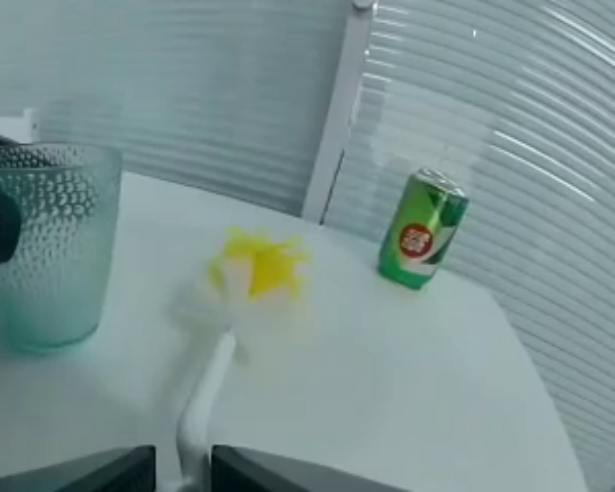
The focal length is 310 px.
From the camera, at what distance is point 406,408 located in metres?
0.187

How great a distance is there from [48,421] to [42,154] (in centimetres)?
14.9

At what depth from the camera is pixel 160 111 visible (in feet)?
1.707

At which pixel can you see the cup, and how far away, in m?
(42, 261), 0.096 m

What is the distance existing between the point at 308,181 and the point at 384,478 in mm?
449

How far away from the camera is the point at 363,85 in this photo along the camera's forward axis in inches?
18.28

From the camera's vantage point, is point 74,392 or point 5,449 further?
point 74,392

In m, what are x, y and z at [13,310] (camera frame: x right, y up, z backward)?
(-0.139, -0.028, -0.100)

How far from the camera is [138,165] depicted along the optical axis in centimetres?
55.8

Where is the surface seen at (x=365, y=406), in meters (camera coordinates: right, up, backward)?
(0.040, -0.092, -0.175)

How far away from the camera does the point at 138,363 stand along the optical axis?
139 mm

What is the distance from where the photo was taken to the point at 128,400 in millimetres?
116

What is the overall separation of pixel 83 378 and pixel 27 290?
0.054 m

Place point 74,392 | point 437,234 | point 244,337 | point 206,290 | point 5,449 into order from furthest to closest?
point 437,234 → point 206,290 → point 244,337 → point 74,392 → point 5,449

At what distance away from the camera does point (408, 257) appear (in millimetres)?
337

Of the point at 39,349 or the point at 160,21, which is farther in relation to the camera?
the point at 160,21

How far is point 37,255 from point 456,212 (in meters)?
0.342

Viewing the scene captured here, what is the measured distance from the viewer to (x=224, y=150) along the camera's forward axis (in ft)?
1.735
